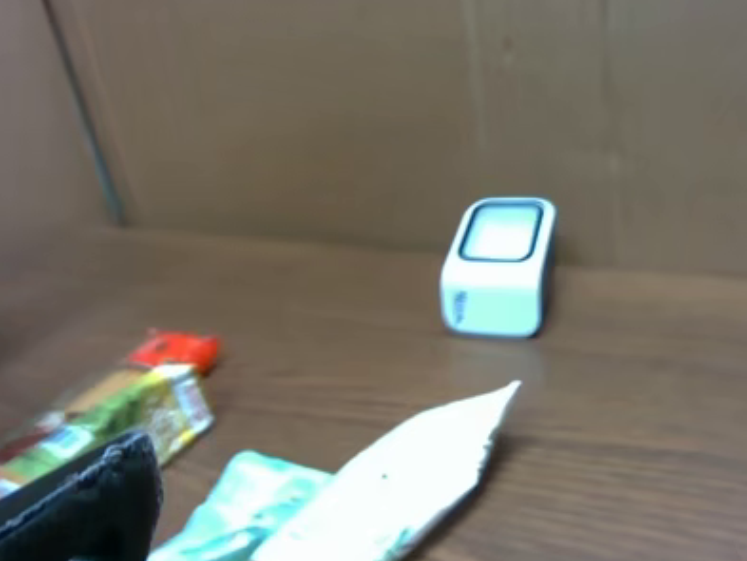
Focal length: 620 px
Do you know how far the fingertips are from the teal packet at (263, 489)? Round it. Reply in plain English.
13 inches, roughly.
